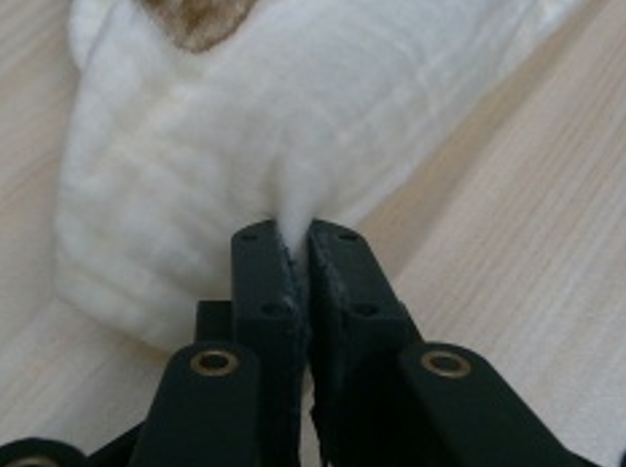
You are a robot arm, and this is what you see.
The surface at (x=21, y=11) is 0 mm above the table.
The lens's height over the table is 130 mm.
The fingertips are 23 mm off the table.
